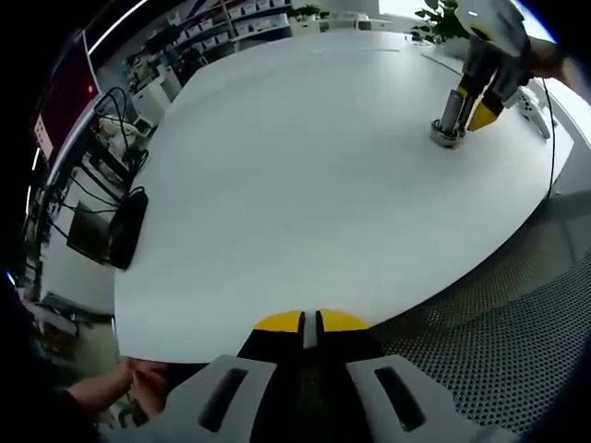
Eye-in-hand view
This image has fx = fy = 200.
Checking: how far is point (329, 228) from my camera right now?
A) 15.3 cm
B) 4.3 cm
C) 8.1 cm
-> A
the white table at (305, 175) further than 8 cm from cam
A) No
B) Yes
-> B
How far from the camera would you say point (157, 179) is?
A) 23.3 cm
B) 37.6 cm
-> A
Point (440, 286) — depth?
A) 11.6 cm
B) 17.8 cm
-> A
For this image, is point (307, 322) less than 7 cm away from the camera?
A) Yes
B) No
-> B
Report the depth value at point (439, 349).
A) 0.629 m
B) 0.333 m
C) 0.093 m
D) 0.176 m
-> C
